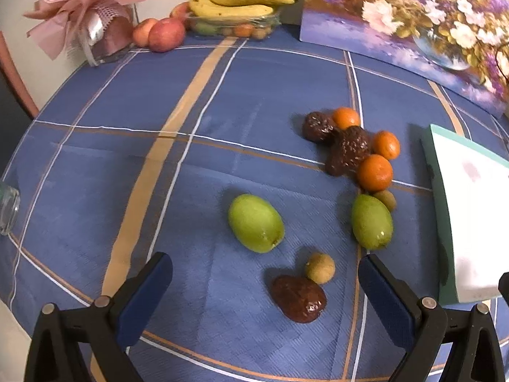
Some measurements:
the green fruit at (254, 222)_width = 5.0cm
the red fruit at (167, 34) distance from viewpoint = 32.4cm
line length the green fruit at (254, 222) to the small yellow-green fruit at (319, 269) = 6.4cm
